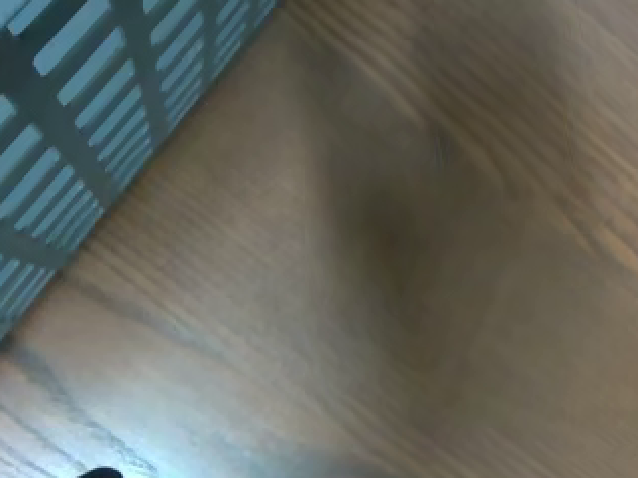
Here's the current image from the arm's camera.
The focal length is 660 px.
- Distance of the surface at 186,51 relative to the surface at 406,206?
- ~16.3cm.
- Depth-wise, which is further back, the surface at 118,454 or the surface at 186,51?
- The surface at 118,454.
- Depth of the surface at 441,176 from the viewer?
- ~40.2cm.
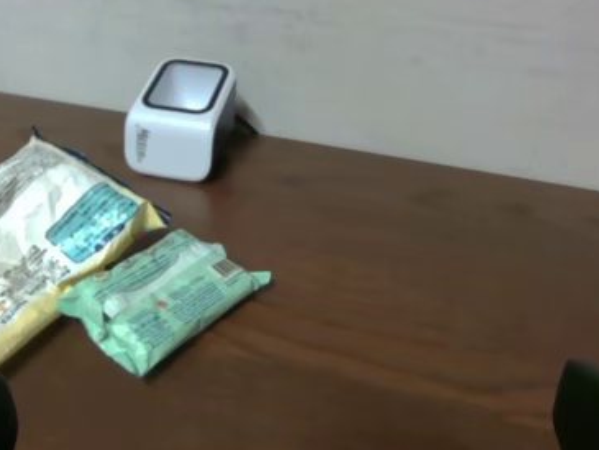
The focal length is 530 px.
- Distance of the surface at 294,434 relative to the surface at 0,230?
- ~22.2cm.
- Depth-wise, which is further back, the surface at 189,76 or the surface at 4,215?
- The surface at 189,76.
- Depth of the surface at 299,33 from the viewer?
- ~55.9cm.
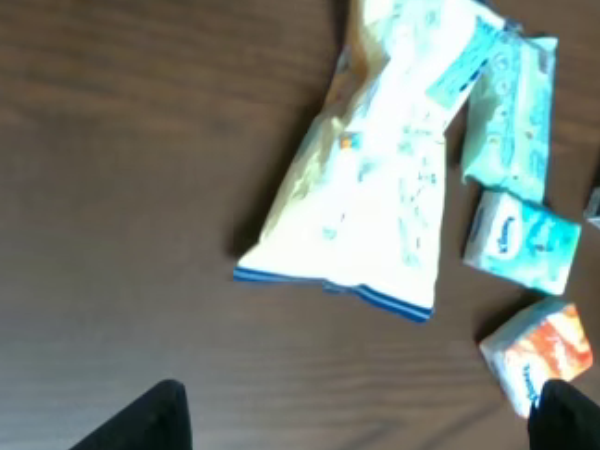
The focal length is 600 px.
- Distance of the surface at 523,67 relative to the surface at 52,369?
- ~33.2cm.
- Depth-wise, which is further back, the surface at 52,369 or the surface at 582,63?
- The surface at 582,63.
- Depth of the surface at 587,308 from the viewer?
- ~44.3cm.
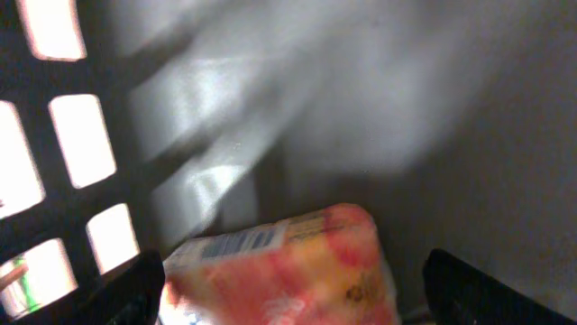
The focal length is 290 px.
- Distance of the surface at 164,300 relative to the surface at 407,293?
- ~8.8cm.
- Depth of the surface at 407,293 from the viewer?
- ~11.1cm.
